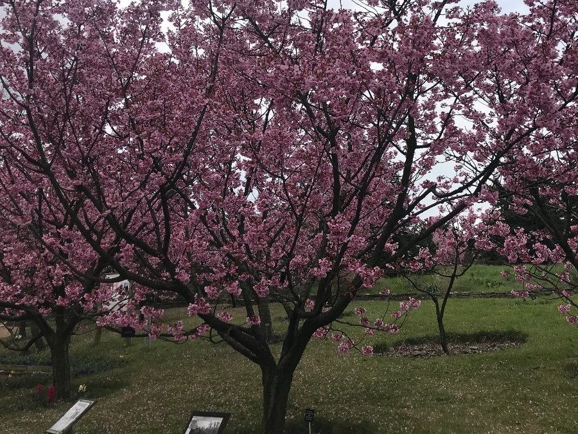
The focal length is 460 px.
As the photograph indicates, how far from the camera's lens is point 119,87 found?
7.93m

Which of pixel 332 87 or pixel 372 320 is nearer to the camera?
pixel 332 87

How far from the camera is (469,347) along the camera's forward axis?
45.8 ft

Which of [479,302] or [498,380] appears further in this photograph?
[479,302]

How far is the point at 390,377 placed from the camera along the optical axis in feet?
36.2

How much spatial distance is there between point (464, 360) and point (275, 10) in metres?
9.56

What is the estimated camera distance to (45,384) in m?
14.1

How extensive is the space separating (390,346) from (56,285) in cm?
965

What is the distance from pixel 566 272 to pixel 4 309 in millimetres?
13343

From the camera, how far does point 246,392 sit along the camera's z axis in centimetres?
1079

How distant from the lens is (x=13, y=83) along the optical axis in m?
6.98

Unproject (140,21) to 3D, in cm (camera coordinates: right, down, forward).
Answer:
(-249, -327, 774)

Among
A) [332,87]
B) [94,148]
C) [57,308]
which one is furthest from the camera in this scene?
[57,308]

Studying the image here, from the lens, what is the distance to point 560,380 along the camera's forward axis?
9.38m

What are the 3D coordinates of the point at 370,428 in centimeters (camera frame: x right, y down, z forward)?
(139, 358, 772)

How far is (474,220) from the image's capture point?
1212 centimetres

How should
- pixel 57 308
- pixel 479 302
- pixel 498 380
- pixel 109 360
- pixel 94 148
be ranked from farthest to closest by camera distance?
pixel 479 302 > pixel 109 360 > pixel 57 308 > pixel 498 380 > pixel 94 148

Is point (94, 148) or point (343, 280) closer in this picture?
point (94, 148)

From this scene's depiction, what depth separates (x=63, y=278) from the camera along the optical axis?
11.2 m

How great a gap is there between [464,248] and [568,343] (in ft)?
12.3

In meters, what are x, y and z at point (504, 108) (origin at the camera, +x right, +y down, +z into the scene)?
(2.84, -1.43, 5.95)

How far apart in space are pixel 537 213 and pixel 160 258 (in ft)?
24.0

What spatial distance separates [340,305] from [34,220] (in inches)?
260
